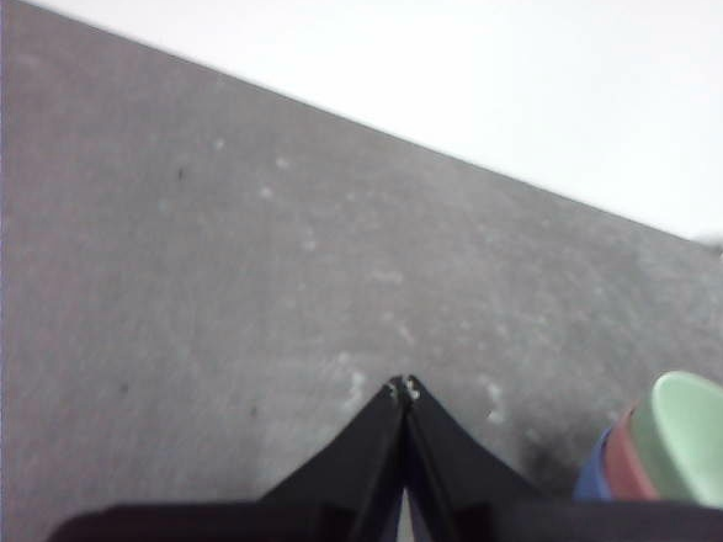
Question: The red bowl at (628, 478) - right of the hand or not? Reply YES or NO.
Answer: YES

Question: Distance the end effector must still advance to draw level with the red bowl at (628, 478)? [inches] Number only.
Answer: 5.4

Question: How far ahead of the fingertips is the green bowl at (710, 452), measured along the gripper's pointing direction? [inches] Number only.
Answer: 8.0

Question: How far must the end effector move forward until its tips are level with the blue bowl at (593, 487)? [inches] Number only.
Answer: 6.1

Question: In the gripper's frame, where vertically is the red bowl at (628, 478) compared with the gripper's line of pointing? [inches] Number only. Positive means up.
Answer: -5.4

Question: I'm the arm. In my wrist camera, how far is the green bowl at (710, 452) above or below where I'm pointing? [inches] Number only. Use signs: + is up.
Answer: -6.7

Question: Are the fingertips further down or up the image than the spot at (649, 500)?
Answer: up

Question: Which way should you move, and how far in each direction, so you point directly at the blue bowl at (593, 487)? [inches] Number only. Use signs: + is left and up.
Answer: (-4.4, -6.3)

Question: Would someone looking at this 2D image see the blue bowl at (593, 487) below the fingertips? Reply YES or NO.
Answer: YES

